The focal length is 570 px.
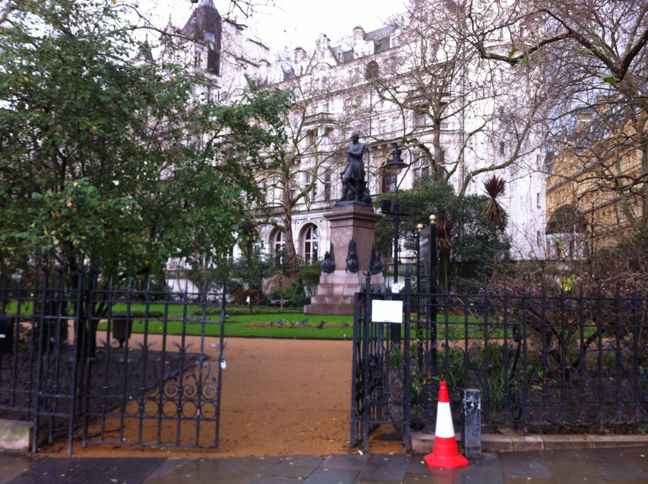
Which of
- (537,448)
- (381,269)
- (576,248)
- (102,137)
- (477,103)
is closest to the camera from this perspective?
(537,448)

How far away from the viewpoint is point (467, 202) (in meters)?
30.7

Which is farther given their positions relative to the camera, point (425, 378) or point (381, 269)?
point (381, 269)

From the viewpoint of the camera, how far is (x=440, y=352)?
28.8 feet

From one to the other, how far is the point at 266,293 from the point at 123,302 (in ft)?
102

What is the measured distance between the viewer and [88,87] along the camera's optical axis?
24.6ft

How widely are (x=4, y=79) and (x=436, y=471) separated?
6600 millimetres

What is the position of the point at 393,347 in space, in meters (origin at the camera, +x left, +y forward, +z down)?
(-0.82, 6.75, 1.25)

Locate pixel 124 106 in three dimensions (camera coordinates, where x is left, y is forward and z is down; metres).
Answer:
(2.78, 7.94, -1.89)

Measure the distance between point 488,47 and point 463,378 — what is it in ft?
21.2

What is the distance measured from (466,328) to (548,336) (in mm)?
2239

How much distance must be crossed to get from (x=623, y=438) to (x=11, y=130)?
312 inches

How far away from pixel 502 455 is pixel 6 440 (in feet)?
17.2

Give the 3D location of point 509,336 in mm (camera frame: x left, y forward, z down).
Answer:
(-2583, 7926, 1325)

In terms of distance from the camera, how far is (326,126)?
112ft

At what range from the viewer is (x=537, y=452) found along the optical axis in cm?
585

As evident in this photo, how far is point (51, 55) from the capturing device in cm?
730

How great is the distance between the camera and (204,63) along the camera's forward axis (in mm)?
23203

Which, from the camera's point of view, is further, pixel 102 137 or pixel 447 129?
pixel 447 129

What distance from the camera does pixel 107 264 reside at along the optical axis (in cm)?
848

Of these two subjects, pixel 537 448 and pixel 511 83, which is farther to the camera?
pixel 511 83

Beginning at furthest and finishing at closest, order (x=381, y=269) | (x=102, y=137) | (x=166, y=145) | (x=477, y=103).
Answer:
1. (x=477, y=103)
2. (x=381, y=269)
3. (x=166, y=145)
4. (x=102, y=137)

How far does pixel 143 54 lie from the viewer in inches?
370
